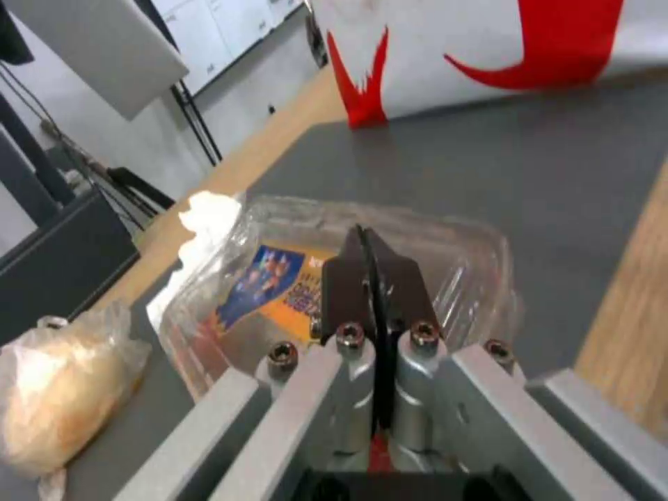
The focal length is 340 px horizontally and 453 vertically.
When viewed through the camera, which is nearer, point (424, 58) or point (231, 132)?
point (424, 58)

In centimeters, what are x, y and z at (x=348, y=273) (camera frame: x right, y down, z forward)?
(0.5, 0.6, 12.1)

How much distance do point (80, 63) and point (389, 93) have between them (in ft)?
5.65

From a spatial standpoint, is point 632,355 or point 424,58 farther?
point 424,58

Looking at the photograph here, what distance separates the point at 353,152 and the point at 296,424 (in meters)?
0.28

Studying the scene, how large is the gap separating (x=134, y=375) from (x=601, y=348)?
0.28 meters

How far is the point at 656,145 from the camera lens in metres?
0.15

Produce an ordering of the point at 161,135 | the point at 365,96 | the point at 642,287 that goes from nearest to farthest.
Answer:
the point at 642,287
the point at 365,96
the point at 161,135

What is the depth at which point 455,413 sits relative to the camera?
8.3 centimetres

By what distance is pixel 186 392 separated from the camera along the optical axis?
220mm

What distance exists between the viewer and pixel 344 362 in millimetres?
85

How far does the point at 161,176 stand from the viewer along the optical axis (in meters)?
2.65

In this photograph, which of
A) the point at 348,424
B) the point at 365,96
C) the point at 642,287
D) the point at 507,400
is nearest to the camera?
the point at 507,400

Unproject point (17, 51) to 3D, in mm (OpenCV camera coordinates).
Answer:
(-999, -473, 1055)

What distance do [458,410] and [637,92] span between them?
0.18 metres

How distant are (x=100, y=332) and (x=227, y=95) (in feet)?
9.72

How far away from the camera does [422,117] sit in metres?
0.30

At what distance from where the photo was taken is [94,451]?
220 millimetres

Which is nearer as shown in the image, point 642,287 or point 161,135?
point 642,287

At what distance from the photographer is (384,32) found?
10.48 inches

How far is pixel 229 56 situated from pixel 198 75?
0.28 m

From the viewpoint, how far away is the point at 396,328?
101mm

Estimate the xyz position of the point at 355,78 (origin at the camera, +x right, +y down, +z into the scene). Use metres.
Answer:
(0.022, -0.126, 0.328)
